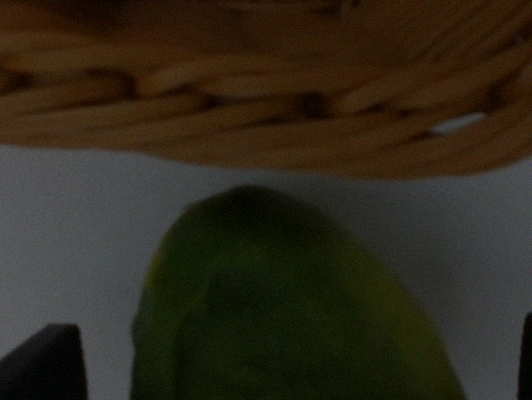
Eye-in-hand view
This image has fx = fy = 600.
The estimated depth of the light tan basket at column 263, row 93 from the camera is 7.8 cm.
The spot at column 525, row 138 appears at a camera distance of 7.8 cm.
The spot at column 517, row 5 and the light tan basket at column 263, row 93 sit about 4.0 cm from each other.
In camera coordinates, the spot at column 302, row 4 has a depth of 13.3 cm.
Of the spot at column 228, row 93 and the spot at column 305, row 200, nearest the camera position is the spot at column 228, row 93.
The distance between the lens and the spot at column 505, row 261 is 14.3 cm.
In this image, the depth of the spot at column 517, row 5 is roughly 8.7 cm.
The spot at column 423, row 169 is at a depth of 8.0 cm.
